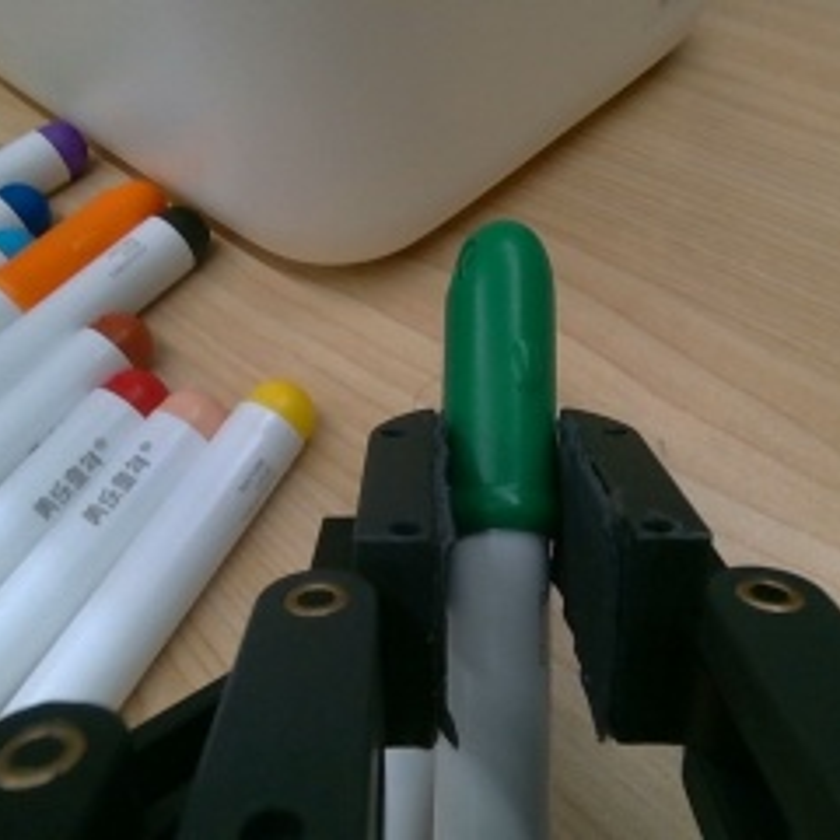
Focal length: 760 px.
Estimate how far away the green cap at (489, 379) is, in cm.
9.9
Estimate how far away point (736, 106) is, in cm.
21.4
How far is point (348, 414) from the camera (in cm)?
16.2
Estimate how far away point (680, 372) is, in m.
0.161
